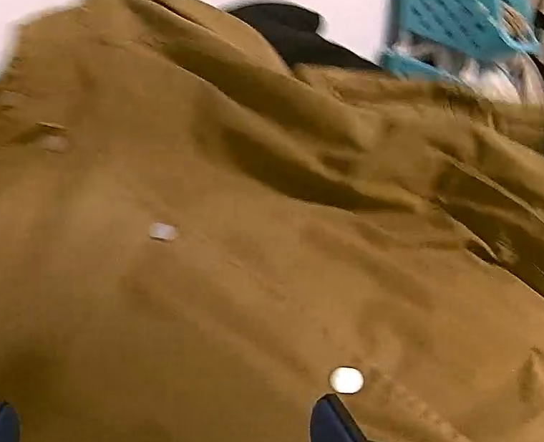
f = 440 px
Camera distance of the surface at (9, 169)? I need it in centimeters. I'd estimate 24 cm.
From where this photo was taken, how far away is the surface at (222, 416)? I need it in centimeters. It's about 15 cm away.
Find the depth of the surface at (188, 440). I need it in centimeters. That's 14 cm.
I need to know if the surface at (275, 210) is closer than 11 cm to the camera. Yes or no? no
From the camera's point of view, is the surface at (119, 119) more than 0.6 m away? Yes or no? no
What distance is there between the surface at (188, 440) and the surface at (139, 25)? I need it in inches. The distance is about 11 in.
